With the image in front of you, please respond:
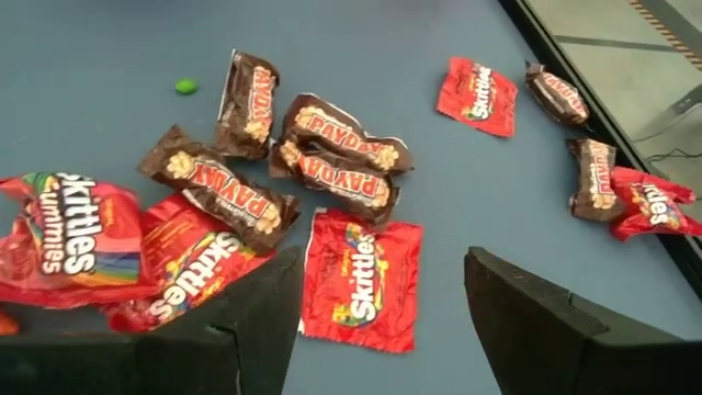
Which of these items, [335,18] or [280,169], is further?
[335,18]

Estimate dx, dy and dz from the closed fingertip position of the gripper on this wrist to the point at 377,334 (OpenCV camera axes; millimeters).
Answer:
(4, 59, 94)

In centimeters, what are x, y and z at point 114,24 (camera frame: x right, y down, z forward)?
(-19.1, -14.0, 28.0)

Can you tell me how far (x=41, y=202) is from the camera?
170 millimetres

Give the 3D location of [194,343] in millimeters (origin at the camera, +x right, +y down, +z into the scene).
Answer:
(-20, 18, 45)

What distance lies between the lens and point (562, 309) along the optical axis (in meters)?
0.068

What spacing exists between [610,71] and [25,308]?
2.762 meters

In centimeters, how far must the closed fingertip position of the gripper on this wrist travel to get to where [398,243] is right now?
12.7

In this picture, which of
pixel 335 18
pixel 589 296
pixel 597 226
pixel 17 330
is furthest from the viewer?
pixel 335 18

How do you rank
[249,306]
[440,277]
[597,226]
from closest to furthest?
[249,306]
[440,277]
[597,226]

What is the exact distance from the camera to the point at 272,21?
327 mm

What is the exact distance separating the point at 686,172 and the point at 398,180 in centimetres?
226.6

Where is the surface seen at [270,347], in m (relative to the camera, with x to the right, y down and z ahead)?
(-0.017, 0.031, 0.074)

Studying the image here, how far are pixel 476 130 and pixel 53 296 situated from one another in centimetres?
31.4

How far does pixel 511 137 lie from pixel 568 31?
2563mm

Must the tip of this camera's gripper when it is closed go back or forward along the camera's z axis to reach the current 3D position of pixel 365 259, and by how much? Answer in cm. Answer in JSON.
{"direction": "forward", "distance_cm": 11.3}

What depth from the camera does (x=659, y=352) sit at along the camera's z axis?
0.153 ft

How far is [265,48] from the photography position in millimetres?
307

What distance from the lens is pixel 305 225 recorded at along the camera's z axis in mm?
232

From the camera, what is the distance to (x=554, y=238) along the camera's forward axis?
276mm

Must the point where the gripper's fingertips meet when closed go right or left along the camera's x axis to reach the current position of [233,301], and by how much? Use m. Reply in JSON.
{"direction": "left", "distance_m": 0.034}

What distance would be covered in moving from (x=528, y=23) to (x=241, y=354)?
1.580ft

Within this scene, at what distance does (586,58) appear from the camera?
2156 mm

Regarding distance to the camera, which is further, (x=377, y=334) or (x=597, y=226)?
(x=597, y=226)

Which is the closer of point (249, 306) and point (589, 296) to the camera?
point (249, 306)

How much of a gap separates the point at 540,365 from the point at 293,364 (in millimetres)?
147

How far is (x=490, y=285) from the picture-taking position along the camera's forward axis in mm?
88
